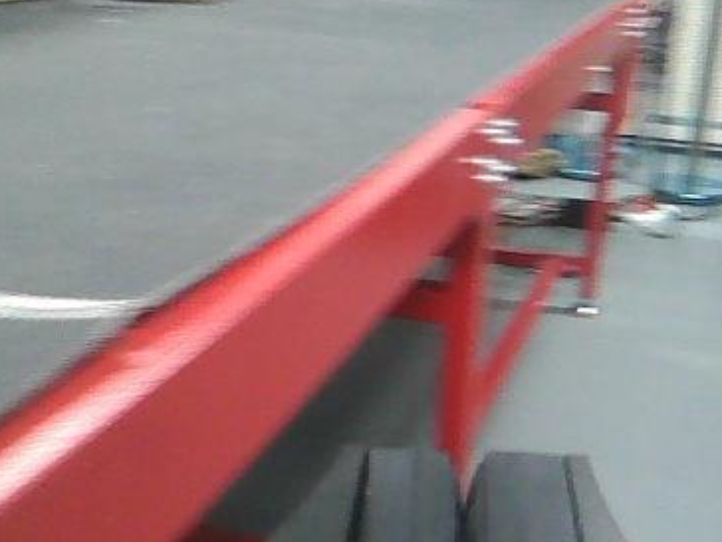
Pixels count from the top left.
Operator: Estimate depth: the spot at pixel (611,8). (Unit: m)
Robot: 2.146 meters
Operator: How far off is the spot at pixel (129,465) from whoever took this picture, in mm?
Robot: 411 millimeters
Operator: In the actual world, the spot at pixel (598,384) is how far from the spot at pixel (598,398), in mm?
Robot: 70 millimeters
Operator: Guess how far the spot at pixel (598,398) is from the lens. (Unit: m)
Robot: 2.113 meters
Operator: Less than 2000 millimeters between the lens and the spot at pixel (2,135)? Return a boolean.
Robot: true
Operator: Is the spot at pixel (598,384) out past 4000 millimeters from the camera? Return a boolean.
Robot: false
